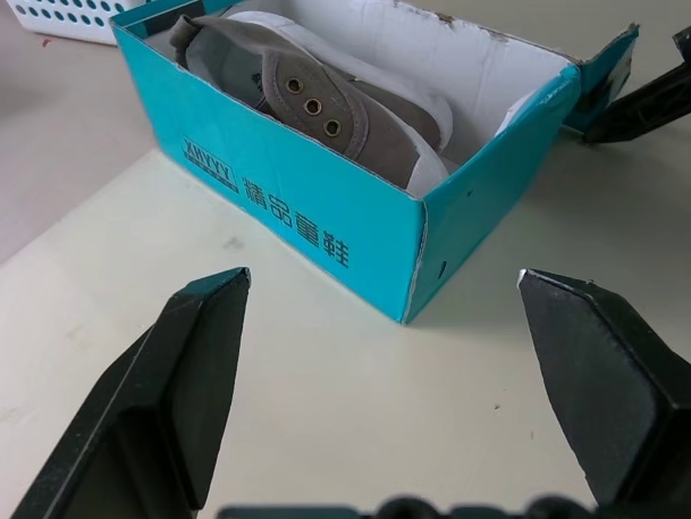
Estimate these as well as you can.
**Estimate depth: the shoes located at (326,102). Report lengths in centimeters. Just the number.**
21.5

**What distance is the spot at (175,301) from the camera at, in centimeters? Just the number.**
7.9

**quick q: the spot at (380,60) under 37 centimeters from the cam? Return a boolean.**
True

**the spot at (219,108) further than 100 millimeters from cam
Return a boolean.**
True

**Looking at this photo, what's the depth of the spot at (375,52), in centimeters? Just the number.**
28.0

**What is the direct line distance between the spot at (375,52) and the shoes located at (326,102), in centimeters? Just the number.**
8.9

